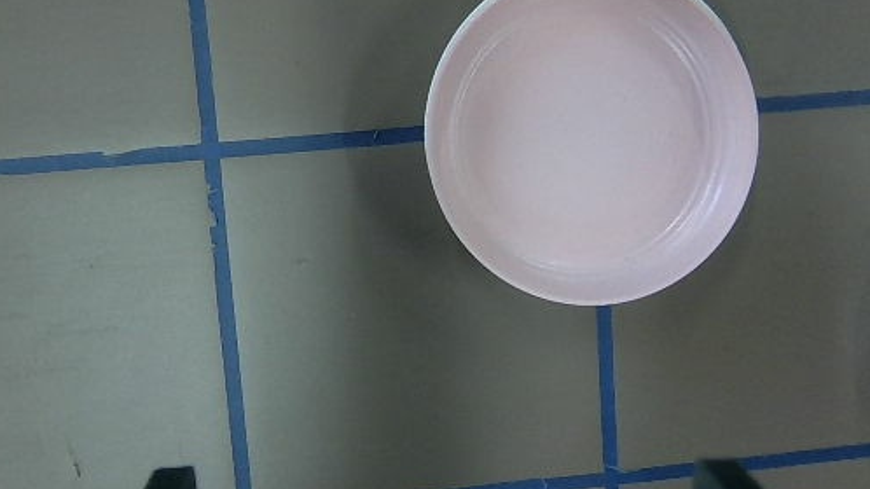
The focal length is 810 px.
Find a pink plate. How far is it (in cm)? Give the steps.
Pixel: (591, 107)
Endpoints: (427, 131), (757, 131)
Apparent span = 757 - 427 = 330 px
Real span: about 20.2 cm
Distance = focal length * real span / apparent span = 810 * 20.2 / 330 = 49.6 cm
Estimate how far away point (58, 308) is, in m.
0.506
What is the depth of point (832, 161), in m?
0.527
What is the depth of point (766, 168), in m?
0.525
